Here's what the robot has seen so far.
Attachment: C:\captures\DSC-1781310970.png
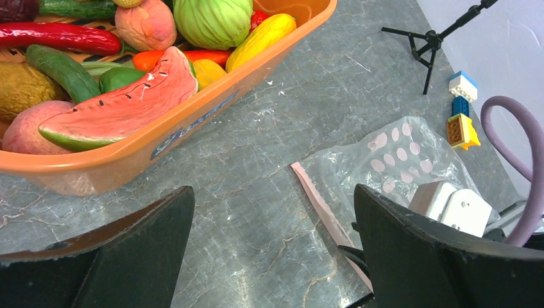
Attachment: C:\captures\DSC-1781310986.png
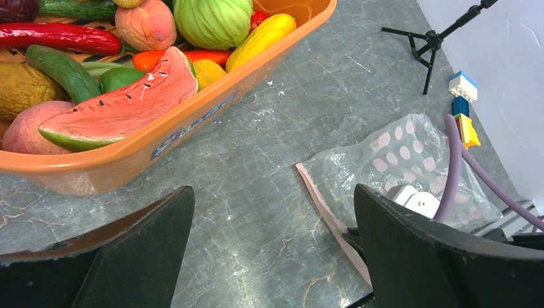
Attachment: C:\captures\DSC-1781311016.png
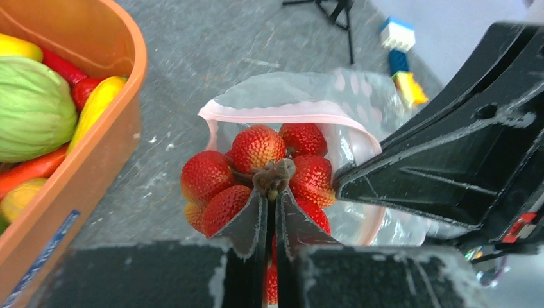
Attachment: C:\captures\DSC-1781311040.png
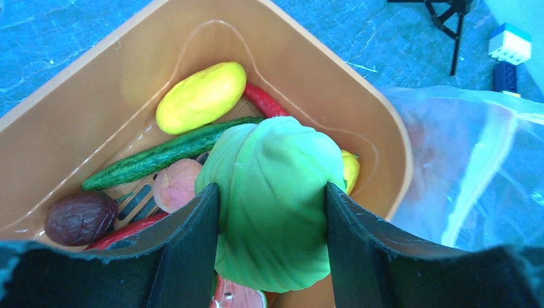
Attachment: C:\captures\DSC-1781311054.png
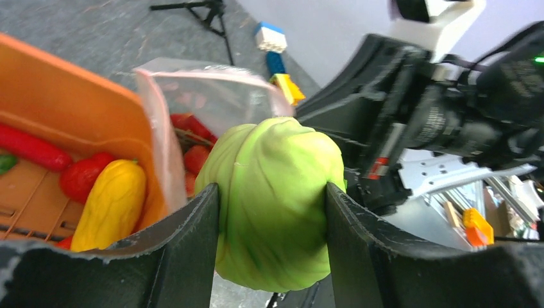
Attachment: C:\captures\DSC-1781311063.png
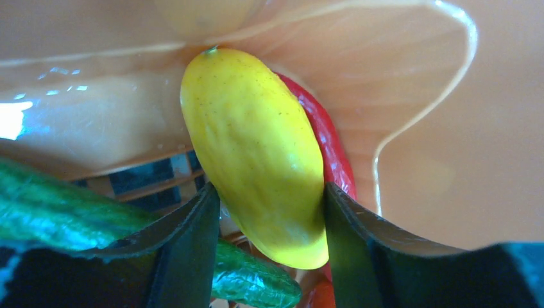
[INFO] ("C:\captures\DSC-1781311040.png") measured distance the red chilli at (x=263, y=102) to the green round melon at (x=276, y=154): 23 cm
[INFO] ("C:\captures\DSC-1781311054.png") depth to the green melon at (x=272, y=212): 13 cm
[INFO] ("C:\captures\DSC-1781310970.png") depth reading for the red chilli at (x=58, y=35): 28 cm
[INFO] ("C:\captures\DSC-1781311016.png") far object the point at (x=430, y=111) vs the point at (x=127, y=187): The point at (x=127, y=187)
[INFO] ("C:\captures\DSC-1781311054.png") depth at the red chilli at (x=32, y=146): 29 cm
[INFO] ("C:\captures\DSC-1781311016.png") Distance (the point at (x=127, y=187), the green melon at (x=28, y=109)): 14 cm
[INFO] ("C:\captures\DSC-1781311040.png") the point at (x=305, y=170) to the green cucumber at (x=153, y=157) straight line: 24 cm
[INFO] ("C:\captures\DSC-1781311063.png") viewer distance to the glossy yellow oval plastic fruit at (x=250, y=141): 12 cm
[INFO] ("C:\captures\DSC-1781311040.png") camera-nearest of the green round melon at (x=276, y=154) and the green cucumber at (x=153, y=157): The green round melon
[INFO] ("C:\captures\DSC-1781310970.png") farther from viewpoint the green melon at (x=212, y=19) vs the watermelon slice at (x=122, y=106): The green melon
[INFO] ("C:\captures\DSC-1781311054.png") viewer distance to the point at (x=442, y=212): 81 cm
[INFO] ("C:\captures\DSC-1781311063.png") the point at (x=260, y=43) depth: 13 cm
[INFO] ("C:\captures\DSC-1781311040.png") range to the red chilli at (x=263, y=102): 36 cm
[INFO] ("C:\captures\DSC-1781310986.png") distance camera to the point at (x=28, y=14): 28 cm
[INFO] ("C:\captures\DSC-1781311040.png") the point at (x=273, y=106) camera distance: 36 cm
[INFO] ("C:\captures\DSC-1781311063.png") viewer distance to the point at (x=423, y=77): 12 cm
